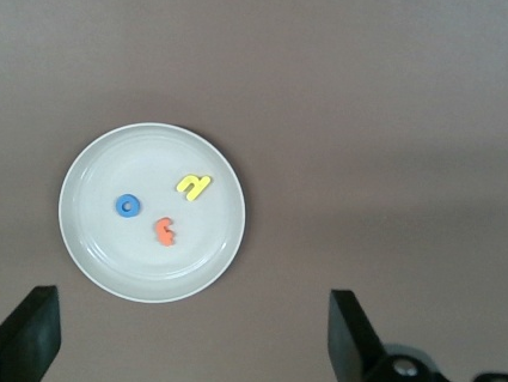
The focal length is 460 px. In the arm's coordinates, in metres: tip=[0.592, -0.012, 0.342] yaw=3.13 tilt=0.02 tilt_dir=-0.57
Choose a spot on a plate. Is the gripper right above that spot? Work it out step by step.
Plate: pixel (152, 200)
Going straight down, the gripper lands at: (219, 155)
Gap right in the picture ~ -0.075 m
Gap up in the picture ~ -0.054 m
Picture right, in the arm's axes = (cos(yaw), sin(yaw)) = (cos(3.13), sin(3.13)) = (-1.000, 0.012)
Picture up, in the arm's axes = (-sin(yaw), cos(yaw)) = (-0.012, -1.000)
Move = gap right * picture right + gap up * picture up = -0.075 * (-1.000, 0.012) + (-0.054) * (-0.012, -1.000) = (0.076, 0.053) m
New position = tip + move = (0.592, -0.012) + (0.076, 0.053) = (0.668, 0.041) m
Length of the move = sqrt(0.076**2 + 0.053**2) = 0.093 m
Lined up (within 0.02 m)? 0.093 >= 0.02, so no
